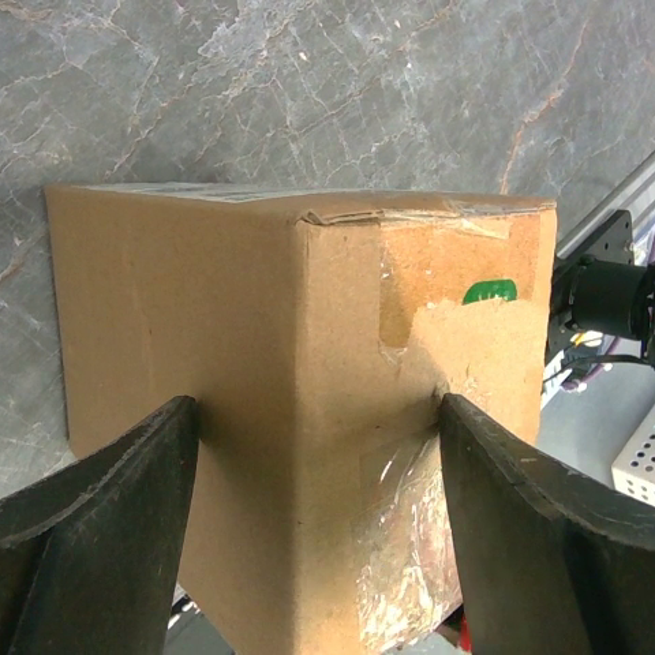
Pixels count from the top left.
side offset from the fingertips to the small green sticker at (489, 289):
Right by 4.4 centimetres
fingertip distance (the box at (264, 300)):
4.0 centimetres
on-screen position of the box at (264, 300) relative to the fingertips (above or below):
Above
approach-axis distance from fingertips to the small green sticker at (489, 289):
2.1 centimetres
